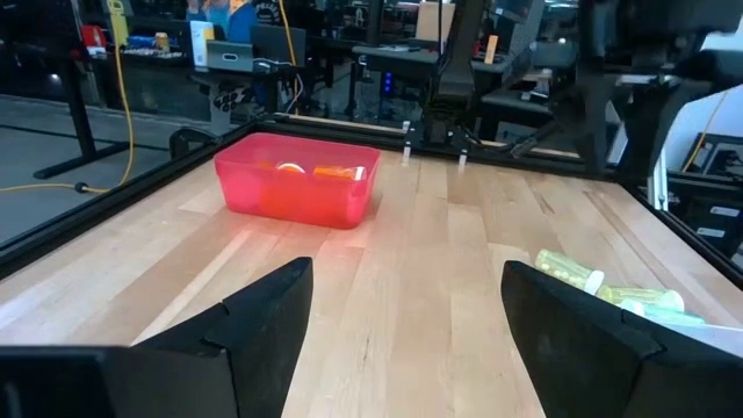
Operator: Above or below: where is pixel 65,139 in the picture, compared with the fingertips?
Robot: above
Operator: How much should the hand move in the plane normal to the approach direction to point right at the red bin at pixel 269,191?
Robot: 13.1 cm to the left; 6.8 cm down
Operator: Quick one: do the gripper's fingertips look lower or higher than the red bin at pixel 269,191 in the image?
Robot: lower
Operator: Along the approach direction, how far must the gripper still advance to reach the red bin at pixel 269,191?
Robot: 31.5 cm
